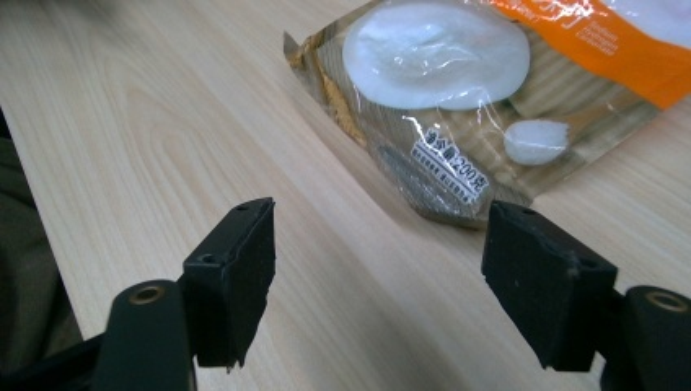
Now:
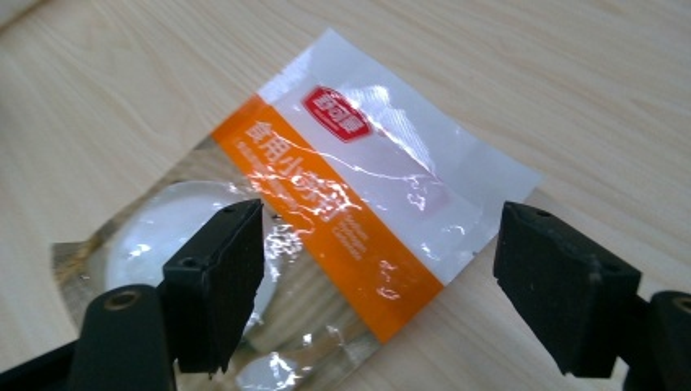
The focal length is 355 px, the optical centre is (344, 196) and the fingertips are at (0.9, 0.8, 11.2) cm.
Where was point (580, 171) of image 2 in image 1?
out of view
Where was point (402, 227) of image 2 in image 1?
[657, 27]
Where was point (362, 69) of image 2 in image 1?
out of view
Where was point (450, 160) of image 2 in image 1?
out of view
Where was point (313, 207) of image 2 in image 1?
[552, 16]
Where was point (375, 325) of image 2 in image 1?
[651, 94]
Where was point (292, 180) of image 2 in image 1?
out of view
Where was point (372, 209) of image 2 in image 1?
[620, 15]
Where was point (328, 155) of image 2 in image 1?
out of view
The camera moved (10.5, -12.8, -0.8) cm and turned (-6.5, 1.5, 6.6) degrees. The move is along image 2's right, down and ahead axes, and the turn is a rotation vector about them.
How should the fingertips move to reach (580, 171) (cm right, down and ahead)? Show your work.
Same point in image 1: out of view, so can't triangulate
Depth ≈ 18.0 cm
Right of the camera = (x − centre x) × depth / focal length = (580 − 344) × 18.0 / 355 = 12.0 cm
Down from the camera = (y − centre y) × depth / focal length = (171 − 196) × 18.0 / 355 = -1.3 cm
Offset = (right, down, depth) − fingertips = (12.0, -1.3, 18.0) − (0.9, 0.8, 11.2) = (11.1, -2.1, 6.8) cm
Between the fingers? no
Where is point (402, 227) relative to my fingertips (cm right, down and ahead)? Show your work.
Same point in image 1: (657, 27)
Lens distortion: small
With the camera's turn undone = (657, 27) rotated by (6.5, -1.5, -6.6) degrees = (637, -58)
Parallax in y = -58 − 227 = -285 px
Pixels from centre = -58 − 196 = -254 px
Depth = (focal length × move down − pixels from centre × move ahead) / parallax = (355 × (-12.8) − (-254) × (-0.8)) / (-285) = (-4544 − 203.2) / (-285) = -4747.2 / (-285) = 16.7 cm
Right of the camera = (x − centre x) × depth / focal length = (402 − 344) × 16.7 / 355 = 2.7 cm
Down from the camera = (y − centre y) × depth / focal length = (227 − 196) × 16.7 / 355 = 1.5 cm
Offset = (right, down, depth) − fingertips = (2.7, 1.5, 16.7) − (0.9, 0.8, 11.2) = (1.8, 0.7, 5.5) cm
Between the fingers? no
